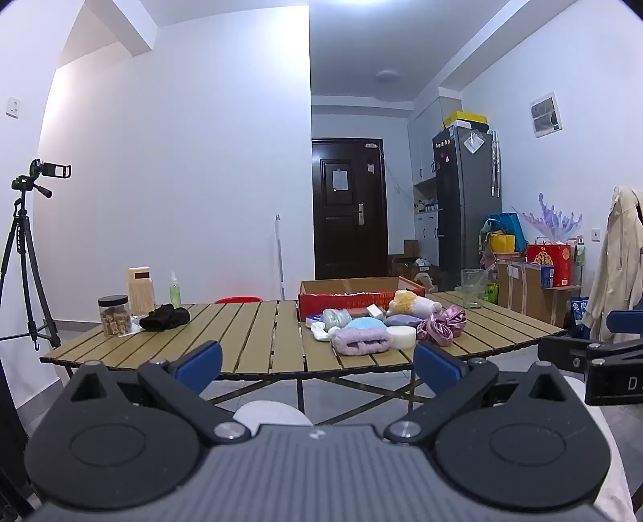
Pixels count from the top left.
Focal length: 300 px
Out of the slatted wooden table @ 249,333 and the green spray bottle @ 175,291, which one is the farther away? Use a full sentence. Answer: Ranking the slatted wooden table @ 249,333 and the green spray bottle @ 175,291 by depth, the farther comes out as the green spray bottle.
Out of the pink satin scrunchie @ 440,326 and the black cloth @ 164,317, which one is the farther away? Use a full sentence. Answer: Ranking the pink satin scrunchie @ 440,326 and the black cloth @ 164,317 by depth, the farther comes out as the black cloth.
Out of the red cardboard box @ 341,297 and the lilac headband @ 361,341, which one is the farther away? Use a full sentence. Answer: Ranking the red cardboard box @ 341,297 and the lilac headband @ 361,341 by depth, the farther comes out as the red cardboard box.
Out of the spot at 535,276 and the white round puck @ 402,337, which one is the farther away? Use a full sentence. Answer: Ranking the spot at 535,276 and the white round puck @ 402,337 by depth, the farther comes out as the spot at 535,276.
